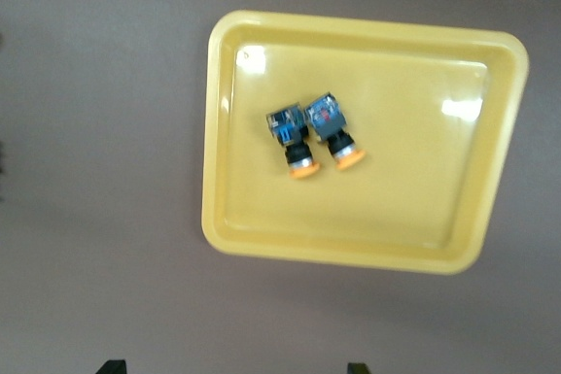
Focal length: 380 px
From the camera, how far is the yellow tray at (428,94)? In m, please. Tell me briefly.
In this image, the depth of the yellow tray at (428,94) is roughly 0.424 m.

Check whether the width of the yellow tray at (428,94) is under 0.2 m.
Nope

